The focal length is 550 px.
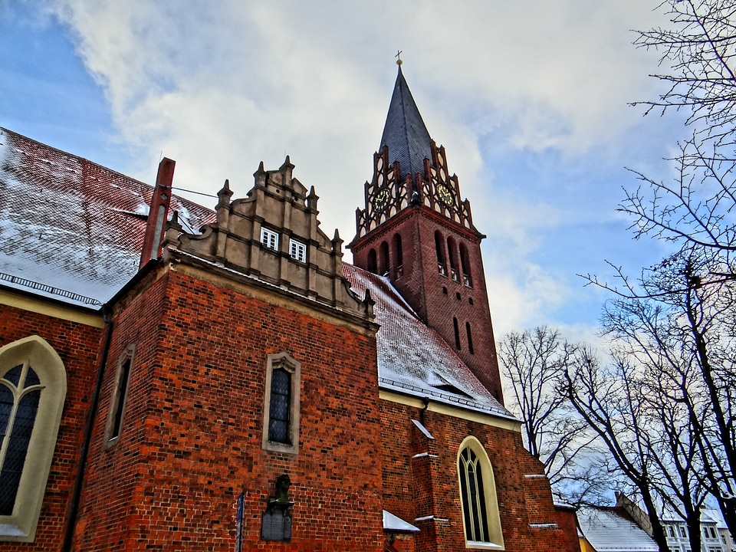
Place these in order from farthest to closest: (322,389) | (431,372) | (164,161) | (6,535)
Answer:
(431,372)
(164,161)
(322,389)
(6,535)

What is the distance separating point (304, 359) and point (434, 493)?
5181 millimetres

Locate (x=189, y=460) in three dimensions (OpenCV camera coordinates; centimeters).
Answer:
(-266, 275, 822)

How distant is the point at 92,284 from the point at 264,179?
13.3 ft

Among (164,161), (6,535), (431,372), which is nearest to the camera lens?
(6,535)

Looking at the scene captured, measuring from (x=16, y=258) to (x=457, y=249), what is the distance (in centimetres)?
1804

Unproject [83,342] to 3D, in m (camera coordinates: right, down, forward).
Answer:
(-5.20, 1.21, 10.06)

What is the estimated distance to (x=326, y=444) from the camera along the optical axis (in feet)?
33.6

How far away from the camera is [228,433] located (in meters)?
8.84

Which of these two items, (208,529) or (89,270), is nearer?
(208,529)

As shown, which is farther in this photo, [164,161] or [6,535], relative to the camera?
[164,161]

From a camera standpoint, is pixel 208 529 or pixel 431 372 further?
pixel 431 372

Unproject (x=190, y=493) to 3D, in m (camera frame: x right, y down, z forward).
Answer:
(-2.59, 3.17, 8.04)

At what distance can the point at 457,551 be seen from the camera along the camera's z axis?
13289 mm

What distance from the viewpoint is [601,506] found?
81.2 feet

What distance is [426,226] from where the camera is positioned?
23922 mm

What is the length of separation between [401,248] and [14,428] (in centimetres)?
1750

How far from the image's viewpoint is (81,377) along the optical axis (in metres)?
9.76

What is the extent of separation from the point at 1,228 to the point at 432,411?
10890mm

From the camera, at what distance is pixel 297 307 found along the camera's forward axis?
36.1 feet

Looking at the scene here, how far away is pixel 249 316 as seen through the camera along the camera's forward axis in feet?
33.1

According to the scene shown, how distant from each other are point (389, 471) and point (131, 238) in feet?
27.3

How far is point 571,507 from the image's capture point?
18.1 metres
